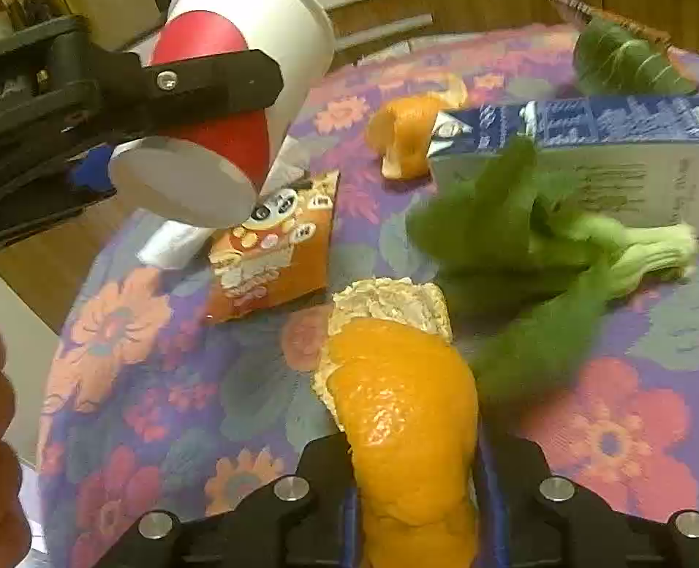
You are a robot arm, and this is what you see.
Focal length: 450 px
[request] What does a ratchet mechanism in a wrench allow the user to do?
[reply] It lets the user keep turning a fastener in one direction by swinging the handle back and forth without lifting the wrench off.
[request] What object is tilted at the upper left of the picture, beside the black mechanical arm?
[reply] A red and white cup
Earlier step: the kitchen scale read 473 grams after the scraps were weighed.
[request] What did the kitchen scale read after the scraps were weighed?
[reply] 473 grams
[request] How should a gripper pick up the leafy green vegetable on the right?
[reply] Gently, by its firm pale stem
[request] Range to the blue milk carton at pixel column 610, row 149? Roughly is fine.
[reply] Approximately 0.14 metres.
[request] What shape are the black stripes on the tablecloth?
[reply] The tablecloth has no black stripes; it has a colourful floral pattern.
